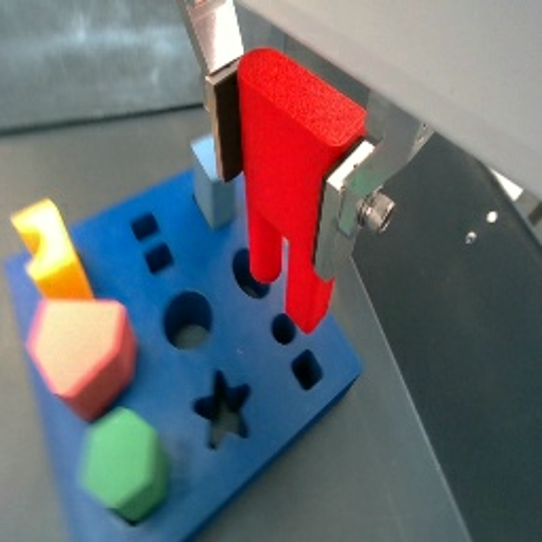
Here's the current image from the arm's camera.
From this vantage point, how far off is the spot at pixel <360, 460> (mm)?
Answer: 295 mm
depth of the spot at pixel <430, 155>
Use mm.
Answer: 298 mm
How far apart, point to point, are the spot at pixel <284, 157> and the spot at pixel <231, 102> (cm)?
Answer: 3.1 cm
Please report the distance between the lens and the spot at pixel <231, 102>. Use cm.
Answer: 13.8 cm
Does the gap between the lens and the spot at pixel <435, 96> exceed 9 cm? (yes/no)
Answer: no
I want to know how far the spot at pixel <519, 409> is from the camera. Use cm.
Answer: 24.2 cm
